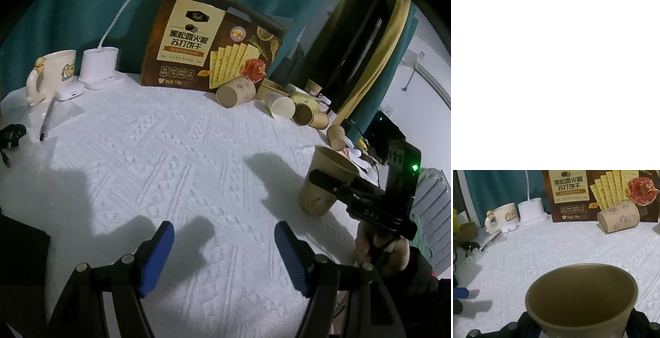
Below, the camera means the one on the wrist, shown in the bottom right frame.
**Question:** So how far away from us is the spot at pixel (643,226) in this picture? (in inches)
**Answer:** 12.6 in

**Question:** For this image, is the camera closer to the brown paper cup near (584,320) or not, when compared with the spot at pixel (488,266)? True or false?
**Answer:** True

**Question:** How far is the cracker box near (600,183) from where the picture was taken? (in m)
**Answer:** 0.335 m

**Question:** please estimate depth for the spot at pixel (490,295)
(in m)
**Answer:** 0.234 m

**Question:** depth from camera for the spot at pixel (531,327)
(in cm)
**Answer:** 8.2 cm

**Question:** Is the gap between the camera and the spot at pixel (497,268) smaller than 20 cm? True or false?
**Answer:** False

